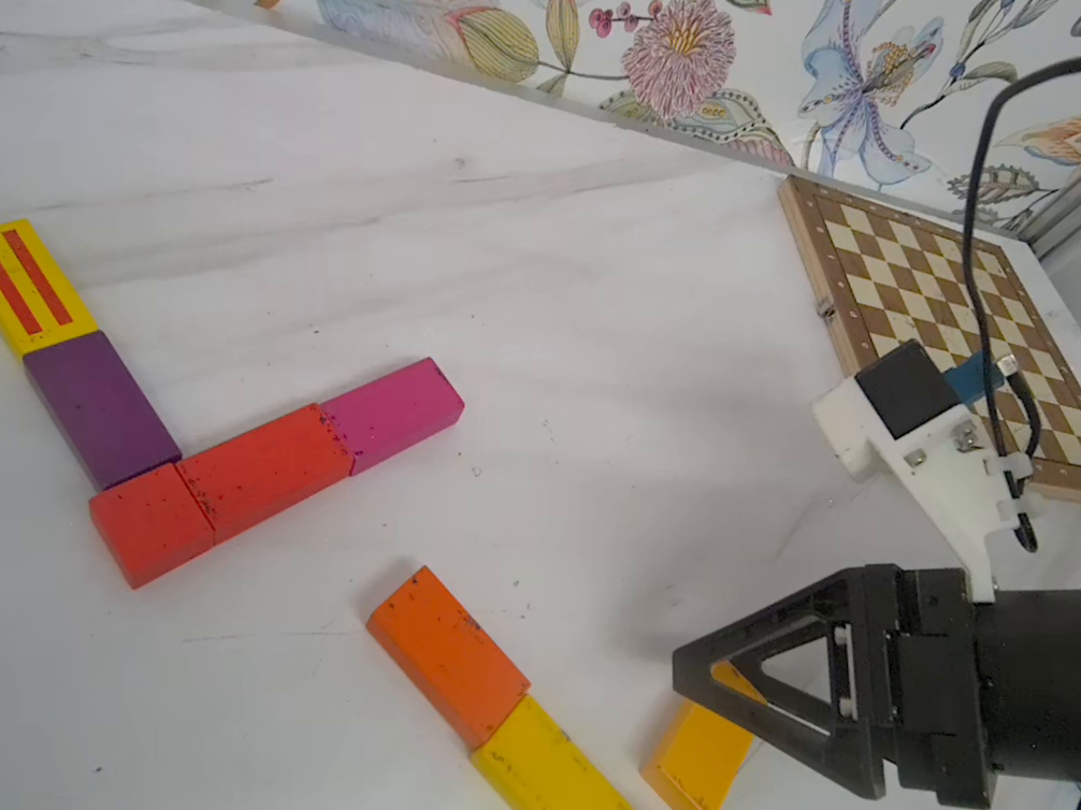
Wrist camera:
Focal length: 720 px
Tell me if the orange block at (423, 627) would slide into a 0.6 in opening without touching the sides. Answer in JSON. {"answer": false}
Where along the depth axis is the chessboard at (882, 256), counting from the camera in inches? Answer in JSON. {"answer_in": 21.6}
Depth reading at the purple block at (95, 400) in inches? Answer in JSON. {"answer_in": 10.4}
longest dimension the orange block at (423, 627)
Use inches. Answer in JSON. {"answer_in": 2.3}
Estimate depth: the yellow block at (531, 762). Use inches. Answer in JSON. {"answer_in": 10.2}
